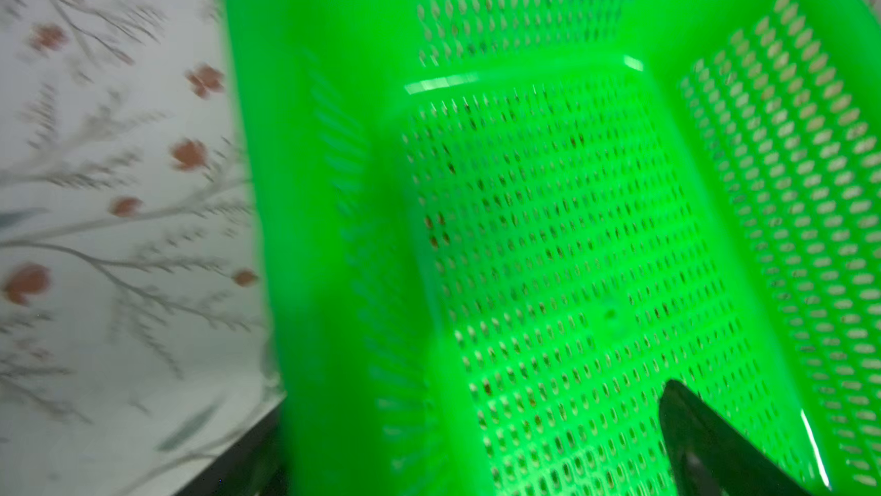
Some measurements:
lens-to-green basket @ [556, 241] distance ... 20 cm
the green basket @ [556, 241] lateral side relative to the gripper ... right
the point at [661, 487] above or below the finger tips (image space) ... below
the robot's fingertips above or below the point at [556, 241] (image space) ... below
